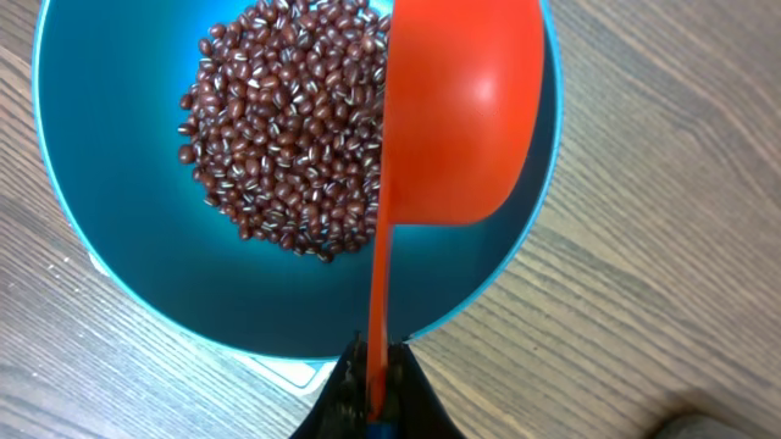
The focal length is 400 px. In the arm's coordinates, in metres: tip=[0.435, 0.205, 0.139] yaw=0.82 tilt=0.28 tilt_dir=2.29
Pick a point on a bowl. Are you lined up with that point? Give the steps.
Bowl: pixel (275, 304)
Where the gripper would land: (383, 270)
Offset right in the image ≈ -0.044 m
Offset up in the image ≈ -0.011 m
Image right, in the arm's axes = (cos(yaw), sin(yaw)) = (cos(0.82), sin(0.82)) = (0.682, 0.731)
Image up, in the arm's axes = (-sin(yaw), cos(yaw)) = (-0.731, 0.682)
Move = offset right × image right + offset up × image up = -0.044 × (0.682, 0.731) + (-0.011) × (-0.731, 0.682) = (-0.022, -0.040) m
Target = tip + move = (0.435, 0.205) + (-0.022, -0.040) = (0.413, 0.165) m
Distance to move = √((-0.022)² + (-0.040)²) = 0.046 m
Lined up (within 0.02 m)? 0.046 ≥ 0.02, so no
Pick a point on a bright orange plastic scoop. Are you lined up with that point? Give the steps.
Bright orange plastic scoop: pixel (467, 44)
Where the gripper would land: (383, 270)
Offset right in the image ≈ 0.019 m
Offset up in the image ≈ 0.074 m
Image right, in the arm's axes = (cos(yaw), sin(yaw)) = (cos(0.82), sin(0.82)) = (0.682, 0.731)
Image up, in the arm's axes = (-sin(yaw), cos(yaw)) = (-0.731, 0.682)
Move = offset right × image right + offset up × image up = 0.019 × (0.682, 0.731) + 0.074 × (-0.731, 0.682) = (-0.041, 0.064) m
Target = tip + move = (0.435, 0.205) + (-0.041, 0.064) = (0.394, 0.269) m
Distance to move = √((-0.041)² + 0.064²) = 0.076 m
Lined up (within 0.02 m)? 0.076 ≥ 0.02, so no
